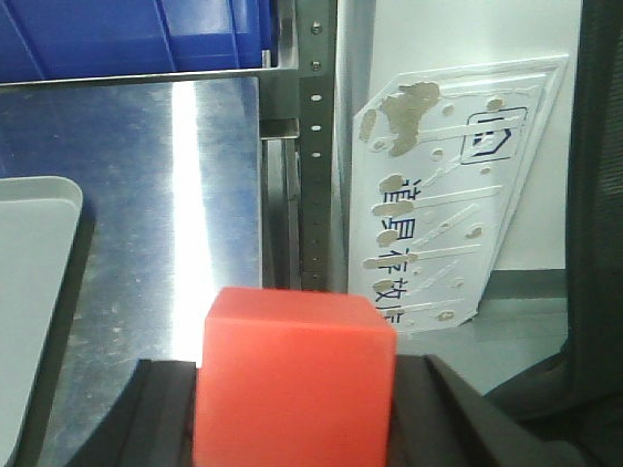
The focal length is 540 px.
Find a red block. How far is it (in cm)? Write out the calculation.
Position in the image: (294, 375)
Endpoints: (197, 392), (389, 408)
Span in pixels = sqrt((389 - 197)^2 + (408 - 392)^2) = 193 px
Physical span: about 3.2 cm
Depth = focal length * physical span / span in pixels = 540 * 3.2 / 193 = 9.0 cm
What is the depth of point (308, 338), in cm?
8.8
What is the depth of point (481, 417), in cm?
8.6
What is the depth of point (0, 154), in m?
0.462
